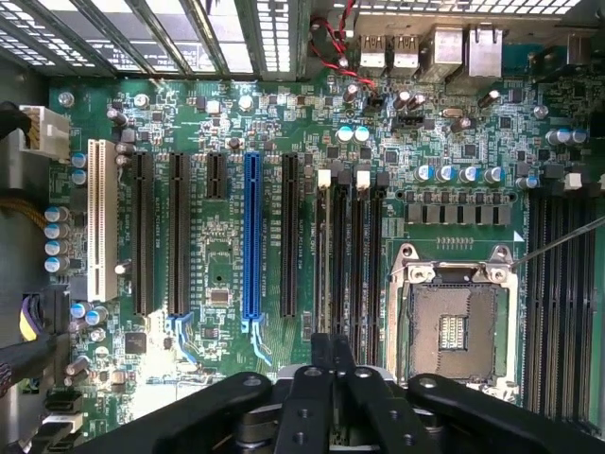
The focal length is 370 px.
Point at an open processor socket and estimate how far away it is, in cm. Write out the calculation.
Position in the image: (455, 322)
Endpoints: (387, 321), (517, 323)
Apparent span = sqrt((517 - 387)^2 + (323 - 321)^2) = 130 px
Real span ≈ 7.8 cm
Depth = focal length * real span / apparent span = 370 * 7.8 / 130 = 22.2 cm
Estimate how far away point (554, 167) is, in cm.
21.3
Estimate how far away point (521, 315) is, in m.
0.22
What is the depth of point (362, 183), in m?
0.20
